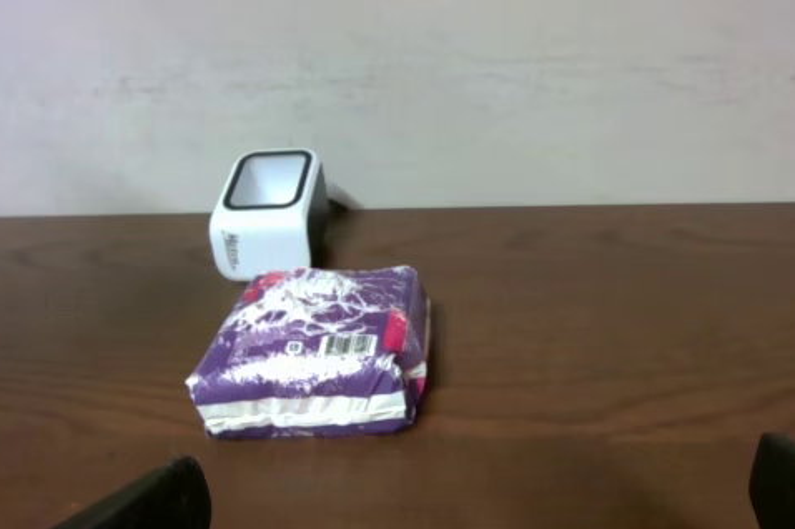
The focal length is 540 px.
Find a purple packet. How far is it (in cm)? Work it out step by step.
Location: (310, 371)
Edge pixels: (204, 354), (426, 350)
Apparent span = √((426 − 204)² + (354 − 350)²) = 222 px
Physical span ≈ 13.0 cm
Distance from the camera = focal length × physical span / apparent span = 540 × 13.0 / 222 = 31.6 cm
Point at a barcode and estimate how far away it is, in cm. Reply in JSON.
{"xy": [340, 343], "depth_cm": 31.1}
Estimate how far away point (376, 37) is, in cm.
52.9
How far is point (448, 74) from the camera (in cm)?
54.4
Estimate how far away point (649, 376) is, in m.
0.36
